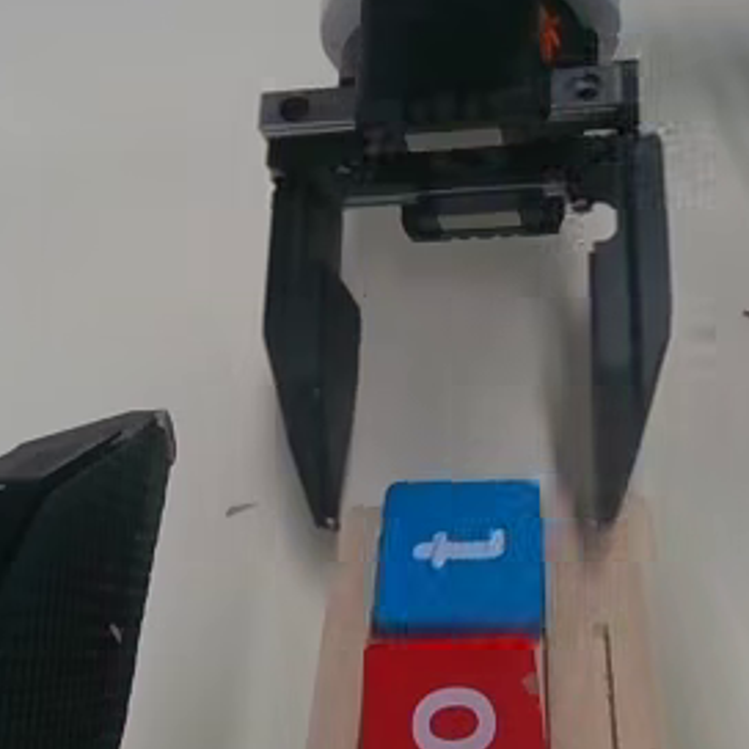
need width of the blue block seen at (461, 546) 3.0 centimeters
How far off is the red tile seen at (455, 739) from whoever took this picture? 17.7 centimeters
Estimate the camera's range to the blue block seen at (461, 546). 20.1 centimeters
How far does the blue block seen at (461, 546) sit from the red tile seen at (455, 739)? 3.6 centimeters
